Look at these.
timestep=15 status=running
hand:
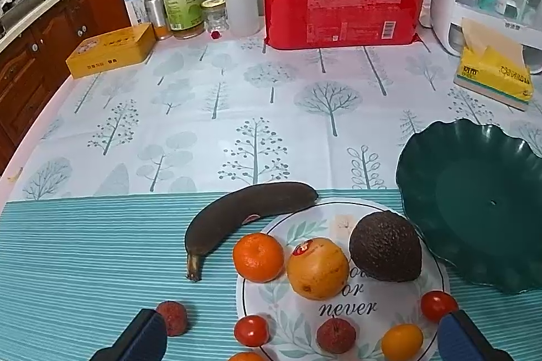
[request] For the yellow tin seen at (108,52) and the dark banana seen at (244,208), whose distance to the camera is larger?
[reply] the yellow tin
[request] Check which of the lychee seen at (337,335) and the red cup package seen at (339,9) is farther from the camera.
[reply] the red cup package
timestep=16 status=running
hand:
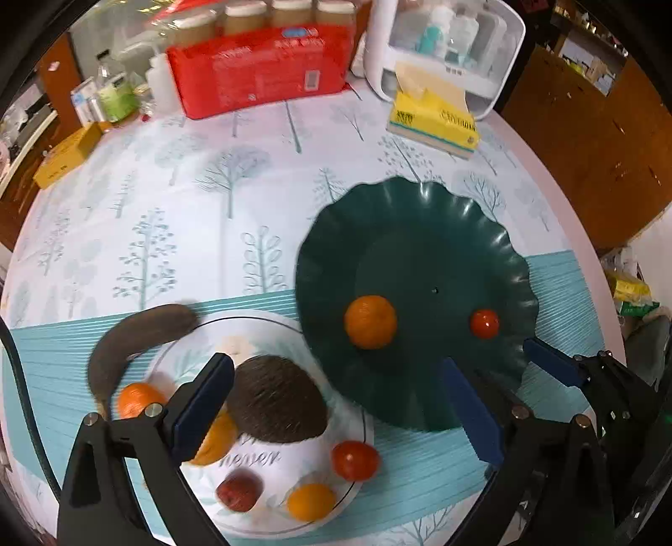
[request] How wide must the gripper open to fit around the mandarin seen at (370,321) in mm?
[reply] 38 mm
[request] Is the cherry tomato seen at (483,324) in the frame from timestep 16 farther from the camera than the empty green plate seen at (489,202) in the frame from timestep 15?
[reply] nope
